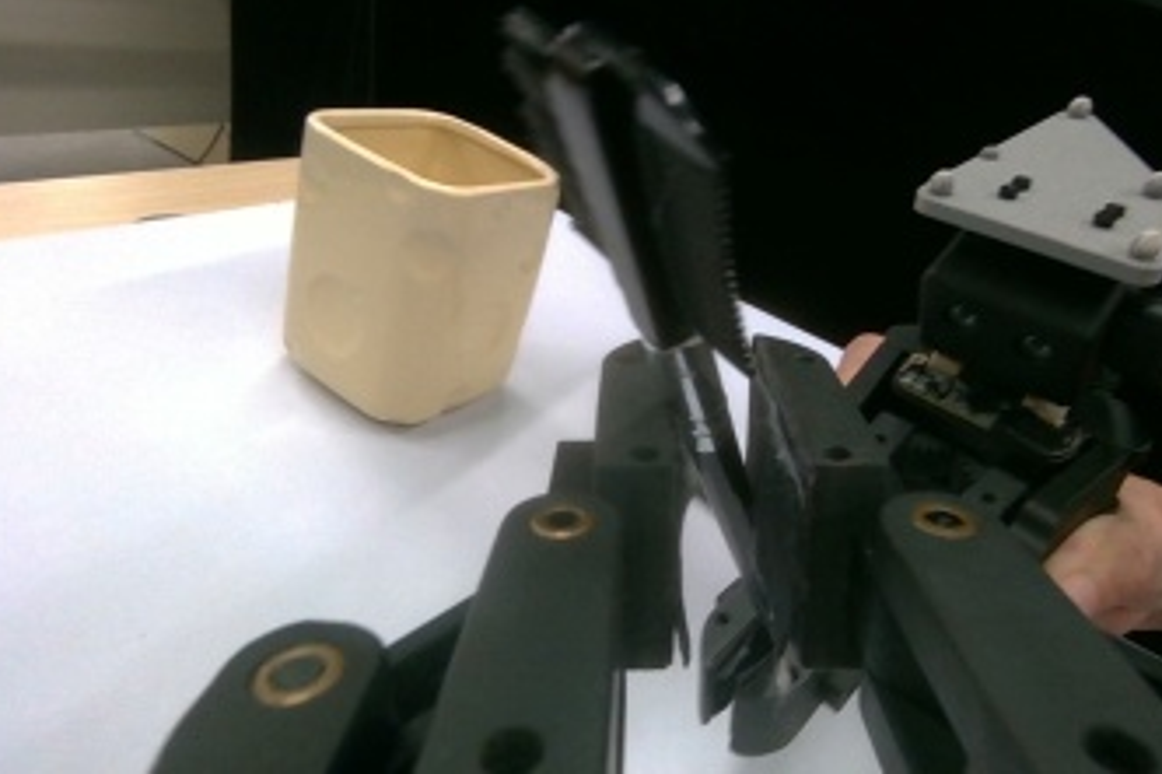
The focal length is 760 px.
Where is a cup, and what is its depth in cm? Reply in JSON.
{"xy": [428, 201], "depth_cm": 26.2}
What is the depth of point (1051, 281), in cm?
17.9
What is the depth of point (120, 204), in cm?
43.7
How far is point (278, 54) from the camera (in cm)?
121.9
